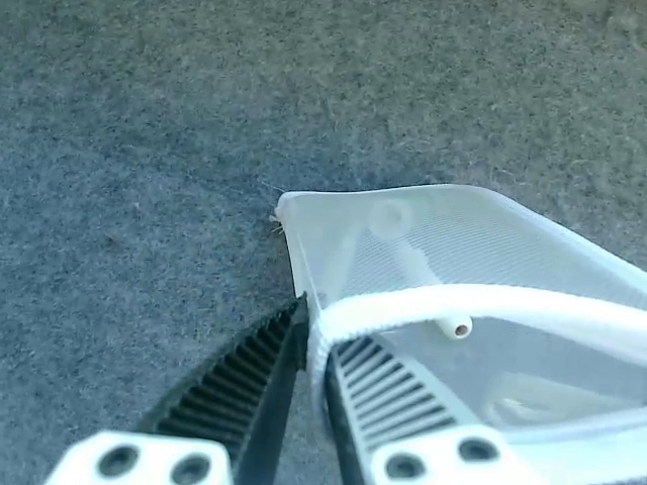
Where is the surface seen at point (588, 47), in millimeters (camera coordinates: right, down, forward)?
(195, -141, 335)

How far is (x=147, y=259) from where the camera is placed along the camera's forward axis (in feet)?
0.94

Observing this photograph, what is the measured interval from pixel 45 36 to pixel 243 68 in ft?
0.46

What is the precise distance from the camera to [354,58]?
0.32 m

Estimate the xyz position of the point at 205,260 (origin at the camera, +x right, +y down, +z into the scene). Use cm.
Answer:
(-7.4, 1.2, 28.9)

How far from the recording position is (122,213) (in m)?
0.29

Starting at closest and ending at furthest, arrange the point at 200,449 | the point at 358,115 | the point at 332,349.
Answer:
the point at 200,449 < the point at 332,349 < the point at 358,115

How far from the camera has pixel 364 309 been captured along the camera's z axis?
108 mm

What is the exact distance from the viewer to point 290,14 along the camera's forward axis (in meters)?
0.33

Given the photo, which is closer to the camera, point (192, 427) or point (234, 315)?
point (192, 427)

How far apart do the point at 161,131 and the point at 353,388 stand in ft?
0.86

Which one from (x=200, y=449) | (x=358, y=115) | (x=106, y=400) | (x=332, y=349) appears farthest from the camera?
(x=358, y=115)

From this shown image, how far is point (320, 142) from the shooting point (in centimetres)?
30.9

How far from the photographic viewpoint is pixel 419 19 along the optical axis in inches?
13.15

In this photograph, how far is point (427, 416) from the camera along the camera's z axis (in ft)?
0.28

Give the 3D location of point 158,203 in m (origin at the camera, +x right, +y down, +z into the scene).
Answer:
(-0.106, -0.024, 0.295)

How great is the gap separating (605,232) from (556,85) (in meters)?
0.11

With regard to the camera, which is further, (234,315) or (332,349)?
(234,315)

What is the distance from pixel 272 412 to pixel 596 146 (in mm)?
315

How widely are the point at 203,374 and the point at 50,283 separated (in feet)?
0.76

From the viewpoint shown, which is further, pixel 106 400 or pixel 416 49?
pixel 416 49

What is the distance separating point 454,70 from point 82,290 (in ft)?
0.94

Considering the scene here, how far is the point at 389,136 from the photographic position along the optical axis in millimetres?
312
